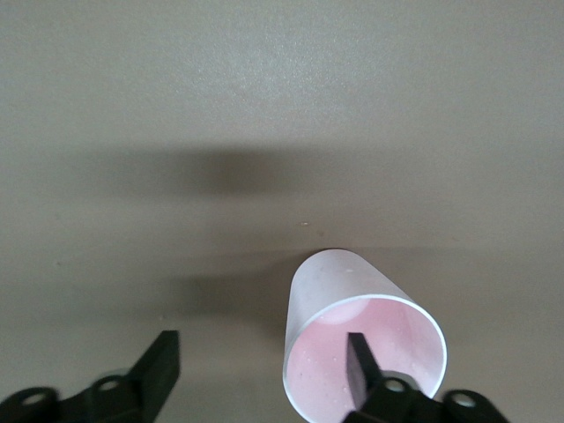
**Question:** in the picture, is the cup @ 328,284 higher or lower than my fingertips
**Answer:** higher

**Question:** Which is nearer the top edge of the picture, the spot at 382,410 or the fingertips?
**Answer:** the fingertips

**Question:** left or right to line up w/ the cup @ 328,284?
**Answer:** right

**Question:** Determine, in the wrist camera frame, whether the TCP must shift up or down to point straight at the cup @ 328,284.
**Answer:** up

